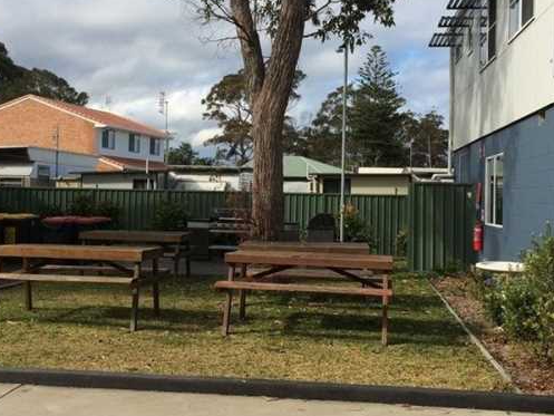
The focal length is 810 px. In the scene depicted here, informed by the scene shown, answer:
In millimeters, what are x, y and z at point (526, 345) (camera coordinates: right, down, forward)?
(2213, 1213, 7352)

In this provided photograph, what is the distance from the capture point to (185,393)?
6258mm

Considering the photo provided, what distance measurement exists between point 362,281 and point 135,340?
2.39 m

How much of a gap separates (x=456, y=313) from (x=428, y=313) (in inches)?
13.5

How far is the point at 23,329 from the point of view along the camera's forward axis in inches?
324

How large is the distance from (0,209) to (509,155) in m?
13.6

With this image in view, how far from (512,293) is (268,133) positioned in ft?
18.3

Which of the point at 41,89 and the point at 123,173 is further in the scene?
the point at 41,89

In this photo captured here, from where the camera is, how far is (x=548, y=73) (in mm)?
10129

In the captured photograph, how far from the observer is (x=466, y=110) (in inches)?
711

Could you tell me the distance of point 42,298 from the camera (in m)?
10.5

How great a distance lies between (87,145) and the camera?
4760cm

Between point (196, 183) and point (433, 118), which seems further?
point (433, 118)

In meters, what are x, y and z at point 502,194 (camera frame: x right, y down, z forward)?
(3.64, -0.22, 13.27)

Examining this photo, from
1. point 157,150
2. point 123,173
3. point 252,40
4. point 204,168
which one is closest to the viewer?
point 252,40

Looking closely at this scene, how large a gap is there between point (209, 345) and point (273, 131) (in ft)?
17.1

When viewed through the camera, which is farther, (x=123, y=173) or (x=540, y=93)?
(x=123, y=173)

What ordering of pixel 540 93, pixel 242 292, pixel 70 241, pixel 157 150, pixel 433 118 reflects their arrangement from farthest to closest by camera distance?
1. pixel 433 118
2. pixel 157 150
3. pixel 70 241
4. pixel 540 93
5. pixel 242 292

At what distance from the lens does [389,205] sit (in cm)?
1978

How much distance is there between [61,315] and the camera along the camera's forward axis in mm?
9180

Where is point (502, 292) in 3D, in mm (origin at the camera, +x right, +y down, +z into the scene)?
(2108, 790, 7730)

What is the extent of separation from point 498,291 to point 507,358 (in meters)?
0.82

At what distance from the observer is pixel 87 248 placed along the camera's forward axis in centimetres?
811
